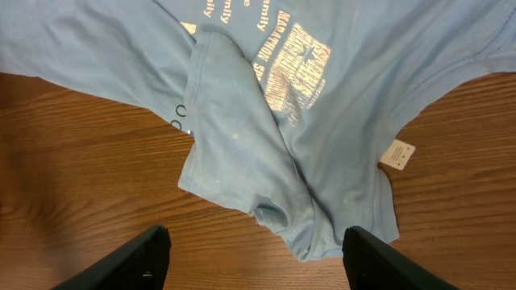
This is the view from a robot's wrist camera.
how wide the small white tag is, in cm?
approximately 2.1 cm
